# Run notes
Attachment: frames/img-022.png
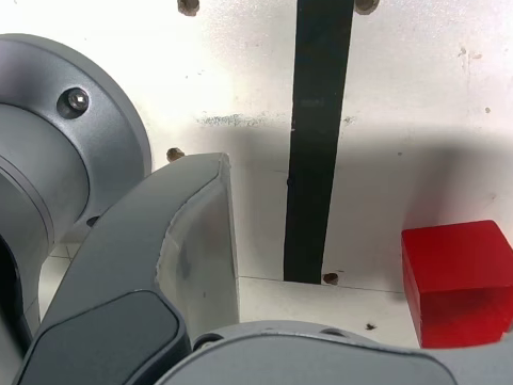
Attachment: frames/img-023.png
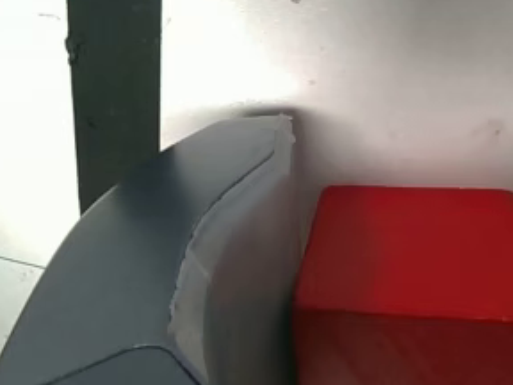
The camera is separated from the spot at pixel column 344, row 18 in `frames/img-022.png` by 0.154 meters.
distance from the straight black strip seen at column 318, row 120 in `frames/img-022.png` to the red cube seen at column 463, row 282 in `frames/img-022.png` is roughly 0.086 meters
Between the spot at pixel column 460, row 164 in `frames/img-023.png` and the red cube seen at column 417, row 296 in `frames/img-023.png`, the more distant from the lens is the spot at pixel column 460, row 164 in `frames/img-023.png`.
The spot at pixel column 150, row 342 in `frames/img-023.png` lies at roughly 0.077 meters from the camera.
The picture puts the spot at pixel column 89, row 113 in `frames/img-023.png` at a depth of 0.153 meters.
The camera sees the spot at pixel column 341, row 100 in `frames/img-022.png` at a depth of 0.171 meters.
